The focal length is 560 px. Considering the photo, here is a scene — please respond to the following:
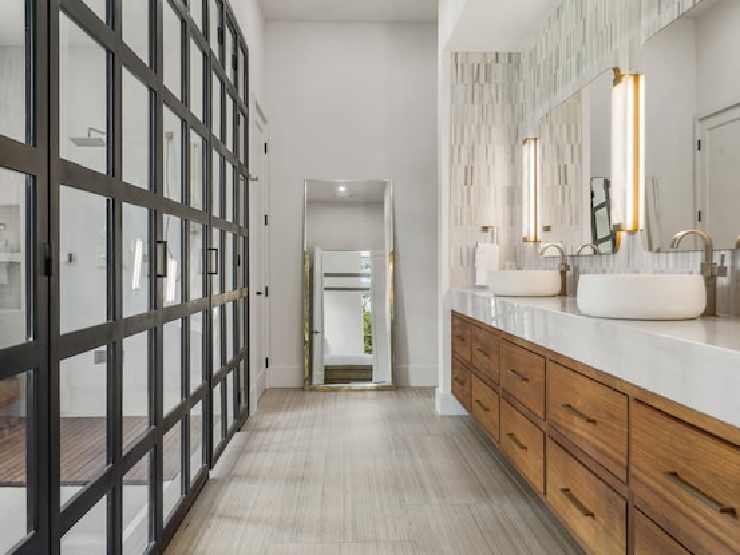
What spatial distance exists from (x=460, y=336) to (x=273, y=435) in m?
1.25

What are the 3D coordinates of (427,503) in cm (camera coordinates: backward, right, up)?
(-230, 24, -93)

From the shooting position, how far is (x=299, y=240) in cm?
452

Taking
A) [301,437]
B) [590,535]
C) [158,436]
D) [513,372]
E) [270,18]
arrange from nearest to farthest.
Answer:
[590,535] → [158,436] → [513,372] → [301,437] → [270,18]

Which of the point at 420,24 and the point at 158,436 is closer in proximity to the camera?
the point at 158,436

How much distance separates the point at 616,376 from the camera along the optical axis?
1.39m

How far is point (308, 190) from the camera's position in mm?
4499

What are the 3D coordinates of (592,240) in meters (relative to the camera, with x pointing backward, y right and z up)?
(-2.68, 1.06, 0.18)

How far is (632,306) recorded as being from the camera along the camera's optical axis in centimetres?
150

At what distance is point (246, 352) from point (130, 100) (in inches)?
82.7

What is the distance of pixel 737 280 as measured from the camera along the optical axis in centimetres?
173

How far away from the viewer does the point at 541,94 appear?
132 inches

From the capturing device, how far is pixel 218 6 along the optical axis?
2793 millimetres

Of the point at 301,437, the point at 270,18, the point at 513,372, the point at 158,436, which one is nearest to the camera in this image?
the point at 158,436

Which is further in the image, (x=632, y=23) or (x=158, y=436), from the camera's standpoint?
(x=632, y=23)

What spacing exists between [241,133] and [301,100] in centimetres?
128

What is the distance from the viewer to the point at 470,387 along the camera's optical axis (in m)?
3.09

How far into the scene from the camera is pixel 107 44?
1383 millimetres

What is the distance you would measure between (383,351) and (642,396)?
324cm

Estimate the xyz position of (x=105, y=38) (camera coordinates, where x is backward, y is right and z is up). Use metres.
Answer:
(-1.36, -0.66, 0.59)

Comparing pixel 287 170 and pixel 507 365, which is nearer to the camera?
pixel 507 365

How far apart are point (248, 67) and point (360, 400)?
7.94 ft

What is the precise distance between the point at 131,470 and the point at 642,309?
1492 mm
